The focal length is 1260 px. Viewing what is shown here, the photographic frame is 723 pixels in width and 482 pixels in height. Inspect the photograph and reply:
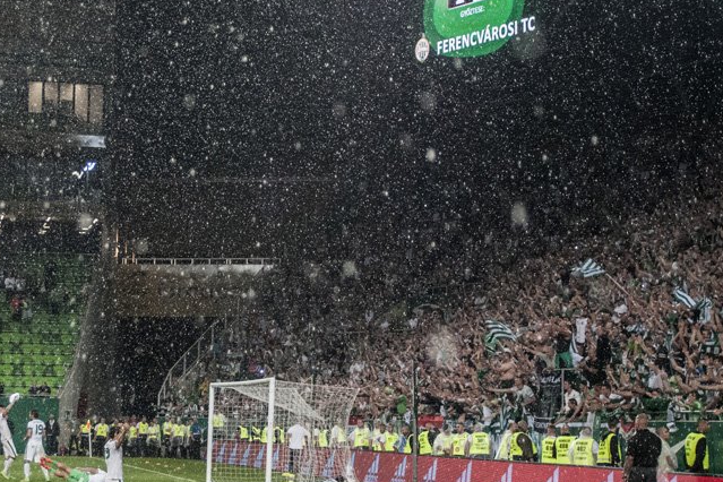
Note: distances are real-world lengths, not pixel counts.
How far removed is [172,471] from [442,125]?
1736cm

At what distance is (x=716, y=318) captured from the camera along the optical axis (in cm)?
2625

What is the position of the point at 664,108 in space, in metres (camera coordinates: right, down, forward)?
(9.82, -4.30, 40.74)

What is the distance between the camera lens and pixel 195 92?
54.7m

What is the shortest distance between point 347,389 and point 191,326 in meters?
44.3

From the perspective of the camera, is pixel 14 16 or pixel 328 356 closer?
pixel 328 356

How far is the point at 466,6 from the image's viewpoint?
3915 cm

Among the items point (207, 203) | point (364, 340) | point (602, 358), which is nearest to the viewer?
point (602, 358)

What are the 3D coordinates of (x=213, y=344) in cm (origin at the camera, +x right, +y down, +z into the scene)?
(-782, 546, 6646)

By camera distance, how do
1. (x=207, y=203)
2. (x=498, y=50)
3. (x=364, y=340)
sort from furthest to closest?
(x=207, y=203)
(x=364, y=340)
(x=498, y=50)

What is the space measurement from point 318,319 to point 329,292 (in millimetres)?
2248

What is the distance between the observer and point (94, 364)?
2426 inches

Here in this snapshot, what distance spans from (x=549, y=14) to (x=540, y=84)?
512 cm

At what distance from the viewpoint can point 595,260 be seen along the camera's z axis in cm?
3671

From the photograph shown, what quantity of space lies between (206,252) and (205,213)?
268 centimetres

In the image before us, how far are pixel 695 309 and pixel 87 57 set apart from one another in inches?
1806

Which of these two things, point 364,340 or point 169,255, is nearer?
point 364,340

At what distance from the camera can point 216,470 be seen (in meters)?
43.1

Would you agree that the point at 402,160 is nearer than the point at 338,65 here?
No

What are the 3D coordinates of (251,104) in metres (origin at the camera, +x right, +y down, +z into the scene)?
(-4.76, -5.92, 54.82)

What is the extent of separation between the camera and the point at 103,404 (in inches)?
2452

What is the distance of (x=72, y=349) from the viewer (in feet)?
210

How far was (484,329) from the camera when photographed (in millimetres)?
39618
